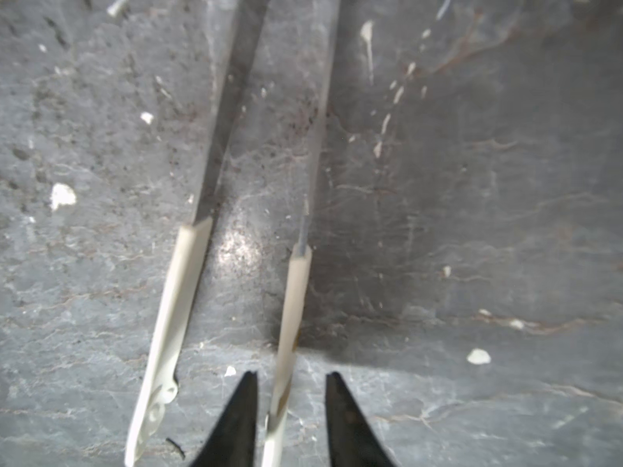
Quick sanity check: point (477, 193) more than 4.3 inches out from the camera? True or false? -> False
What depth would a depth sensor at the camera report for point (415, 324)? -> 4 inches
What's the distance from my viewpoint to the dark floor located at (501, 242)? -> 3 inches
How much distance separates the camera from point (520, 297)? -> 4 inches
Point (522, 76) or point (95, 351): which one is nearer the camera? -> Point (522, 76)
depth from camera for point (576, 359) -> 4 inches
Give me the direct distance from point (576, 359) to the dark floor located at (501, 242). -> 2 inches
